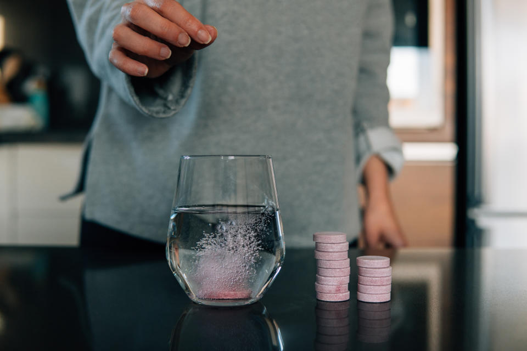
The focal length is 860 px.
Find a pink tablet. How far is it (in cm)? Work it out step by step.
Pixel: (329, 237)
Edges: (313, 237), (345, 237)
Size in the image = 345 - 313 = 32 px
Actual size ≈ 2.5 cm
Depth = focal length × actual size / size in the image = 860 × 2.5 / 32 = 67.2 cm
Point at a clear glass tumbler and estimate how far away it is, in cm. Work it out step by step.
Pixel: (225, 228)
Edges: (224, 305), (226, 156)
Size in the image = √((226 - 224)² + (305 - 156)²) = 149 px
Actual size ≈ 10.8 cm
Depth = focal length × actual size / size in the image = 860 × 10.8 / 149 = 62.3 cm
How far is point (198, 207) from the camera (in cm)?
62.8
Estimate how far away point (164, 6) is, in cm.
67.3
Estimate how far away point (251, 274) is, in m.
0.621
